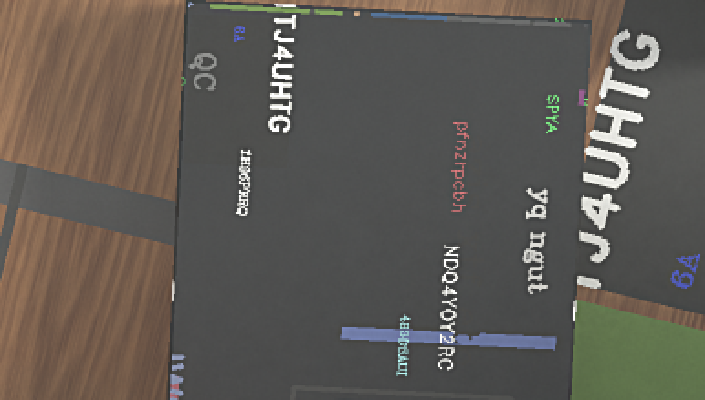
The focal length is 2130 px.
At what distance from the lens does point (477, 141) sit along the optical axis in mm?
486

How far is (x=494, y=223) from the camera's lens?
1.598 ft

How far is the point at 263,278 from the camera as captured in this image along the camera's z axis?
0.488 meters

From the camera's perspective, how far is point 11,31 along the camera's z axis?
1.722ft

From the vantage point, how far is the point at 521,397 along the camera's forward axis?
0.490 meters

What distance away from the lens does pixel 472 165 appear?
1.595 feet

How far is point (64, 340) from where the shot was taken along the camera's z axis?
530 mm

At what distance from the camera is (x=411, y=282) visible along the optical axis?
488 mm

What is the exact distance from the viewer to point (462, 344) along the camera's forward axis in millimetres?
489
